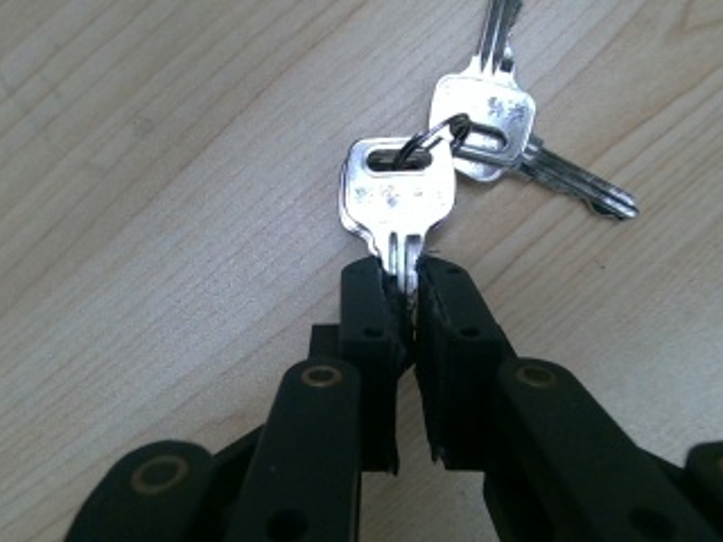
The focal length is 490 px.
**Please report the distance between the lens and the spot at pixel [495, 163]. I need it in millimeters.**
The camera is 115 millimeters from the spot at pixel [495, 163].

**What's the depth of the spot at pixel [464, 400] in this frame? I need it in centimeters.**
It's roughly 7.8 centimeters from the lens.

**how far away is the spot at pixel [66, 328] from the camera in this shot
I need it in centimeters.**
About 11.8 centimeters from the camera.

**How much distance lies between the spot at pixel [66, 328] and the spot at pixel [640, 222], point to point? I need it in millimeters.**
They're about 141 millimeters apart.

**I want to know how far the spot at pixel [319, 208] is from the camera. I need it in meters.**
Maybe 0.119 meters.

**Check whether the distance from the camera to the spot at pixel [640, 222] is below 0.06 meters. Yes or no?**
No.

